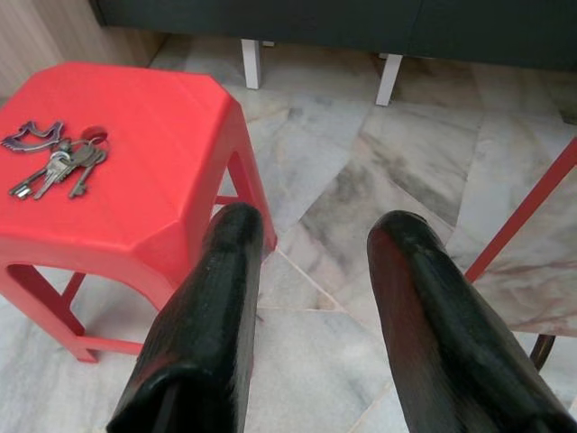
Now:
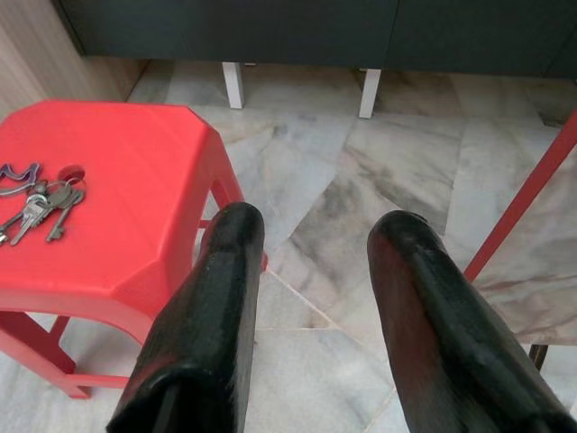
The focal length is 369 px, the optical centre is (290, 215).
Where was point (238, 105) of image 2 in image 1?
[254, 86]
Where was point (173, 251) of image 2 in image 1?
[193, 215]
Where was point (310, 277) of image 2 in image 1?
[319, 259]
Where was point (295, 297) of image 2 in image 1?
[303, 278]
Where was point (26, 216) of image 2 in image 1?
[50, 171]
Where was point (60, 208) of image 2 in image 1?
[83, 166]
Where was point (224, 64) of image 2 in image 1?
[243, 42]
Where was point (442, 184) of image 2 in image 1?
[456, 176]
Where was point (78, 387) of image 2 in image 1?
[87, 350]
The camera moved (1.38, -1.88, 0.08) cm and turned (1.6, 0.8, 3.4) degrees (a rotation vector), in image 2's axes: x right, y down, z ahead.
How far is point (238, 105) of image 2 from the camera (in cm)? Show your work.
In image 1: (254, 86)
Lens distortion: small
With the camera's turn undone = (254, 86) rotated by (-1.6, -0.8, -3.4) degrees = (242, 100)
Disparity in y = 100 - 105 = -5 px, too small to triangulate
Depth by eye ≈ 111.3 cm
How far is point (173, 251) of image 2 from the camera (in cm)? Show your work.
In image 1: (193, 215)
Lens distortion: small
With the camera's turn undone = (193, 215) rotated by (-1.6, -0.8, -3.4) degrees = (188, 231)
Disparity in y = 231 - 251 = -20 px
Pixels from centre = 231 - 215 = 16 px
Depth = (focal length × move down - pixels from centre × move ahead) / disparity = (369 × (-1.88) - 16 × 0.08) / (-20) = (-693.72 - 1.28) / (-20) = -695 / (-20) = 34.8 cm
